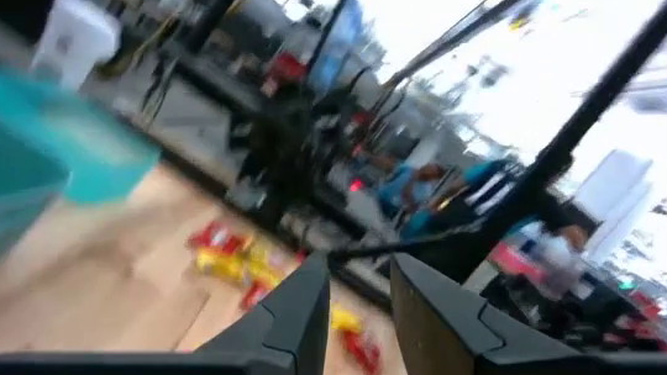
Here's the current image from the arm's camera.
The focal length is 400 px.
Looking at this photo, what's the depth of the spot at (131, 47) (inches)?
approx. 154.0 inches
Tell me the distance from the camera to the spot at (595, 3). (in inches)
approx. 131.5 inches
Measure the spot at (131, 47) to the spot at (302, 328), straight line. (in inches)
approx. 179.1 inches
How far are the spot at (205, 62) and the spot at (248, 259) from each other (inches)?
approx. 31.4 inches
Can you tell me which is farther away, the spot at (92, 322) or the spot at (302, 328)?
the spot at (92, 322)
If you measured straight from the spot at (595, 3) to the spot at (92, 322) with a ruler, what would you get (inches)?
approx. 163.5 inches
